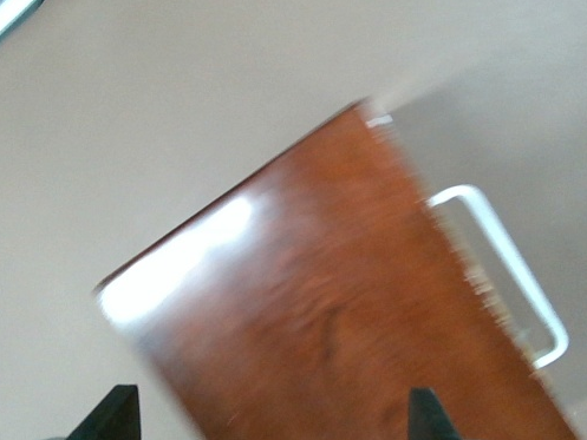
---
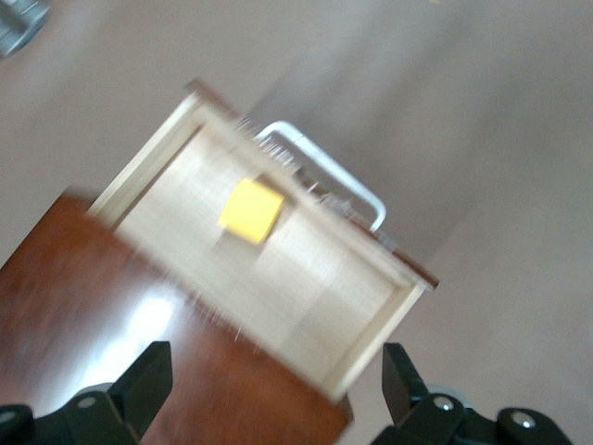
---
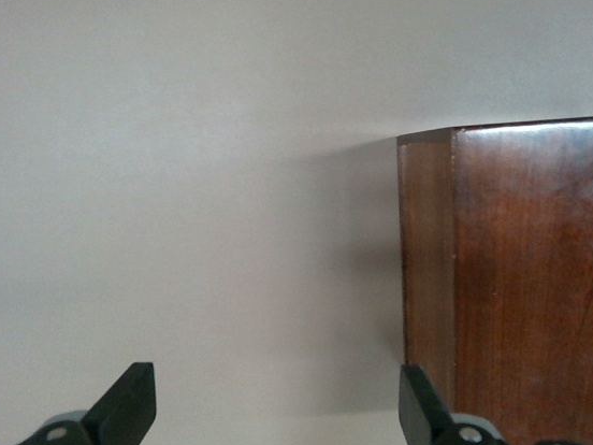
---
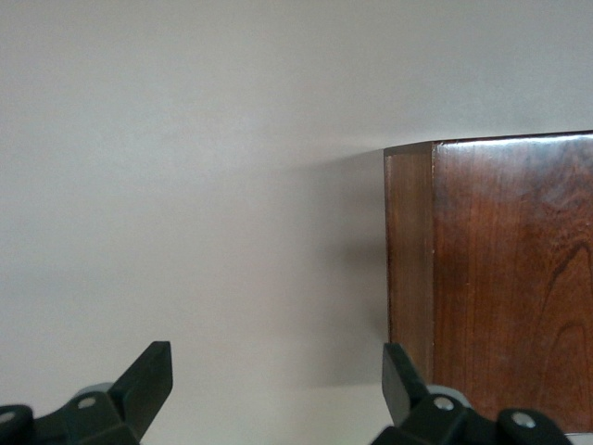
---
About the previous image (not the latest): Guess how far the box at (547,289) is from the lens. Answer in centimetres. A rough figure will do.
Around 37 centimeters.
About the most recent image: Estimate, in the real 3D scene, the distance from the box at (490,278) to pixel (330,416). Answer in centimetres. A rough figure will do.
Around 42 centimeters.
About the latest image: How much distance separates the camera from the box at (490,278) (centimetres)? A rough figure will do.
Around 38 centimeters.
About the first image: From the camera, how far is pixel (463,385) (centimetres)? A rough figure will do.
Around 33 centimeters.
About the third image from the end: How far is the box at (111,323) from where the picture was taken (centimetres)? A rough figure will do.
Around 33 centimeters.
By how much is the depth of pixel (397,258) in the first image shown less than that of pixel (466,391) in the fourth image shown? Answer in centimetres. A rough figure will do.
8 centimeters.
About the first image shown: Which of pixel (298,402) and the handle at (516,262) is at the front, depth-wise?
Pixel (298,402).
